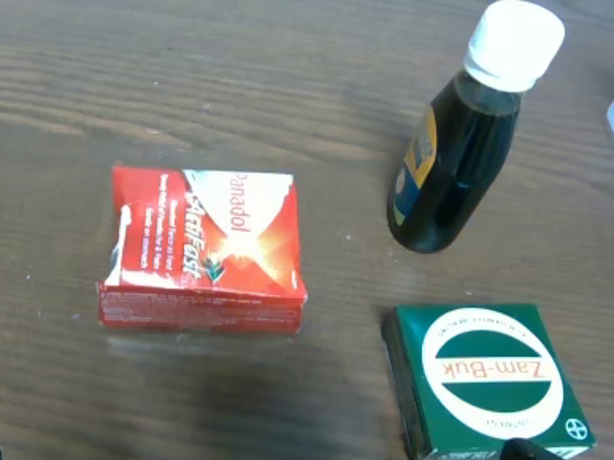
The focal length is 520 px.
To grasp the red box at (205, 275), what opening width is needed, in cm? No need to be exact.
approximately 8 cm
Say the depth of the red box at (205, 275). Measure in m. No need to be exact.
approximately 0.21 m
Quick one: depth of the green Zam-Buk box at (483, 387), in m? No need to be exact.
approximately 0.20 m
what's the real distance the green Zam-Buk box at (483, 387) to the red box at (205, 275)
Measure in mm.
approximately 117 mm
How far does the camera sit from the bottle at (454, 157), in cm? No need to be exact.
approximately 22 cm
